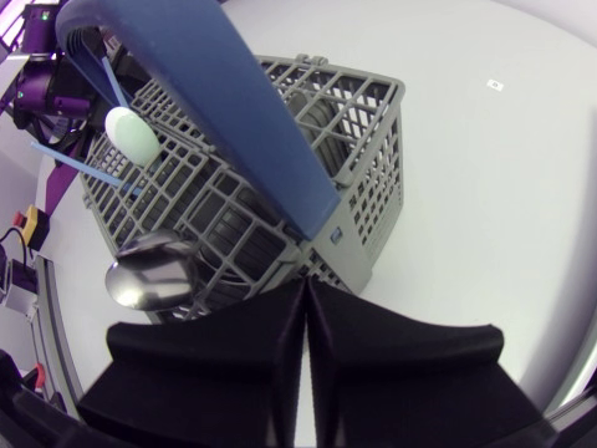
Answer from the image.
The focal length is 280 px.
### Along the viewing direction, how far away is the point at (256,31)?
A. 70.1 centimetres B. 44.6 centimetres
B

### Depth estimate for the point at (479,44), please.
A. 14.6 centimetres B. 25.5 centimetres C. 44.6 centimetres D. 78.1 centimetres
B

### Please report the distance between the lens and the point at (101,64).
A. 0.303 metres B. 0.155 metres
B

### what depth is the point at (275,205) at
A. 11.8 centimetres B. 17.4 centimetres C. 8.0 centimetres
C

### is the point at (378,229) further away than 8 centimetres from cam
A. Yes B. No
A

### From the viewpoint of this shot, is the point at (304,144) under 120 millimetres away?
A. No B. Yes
B

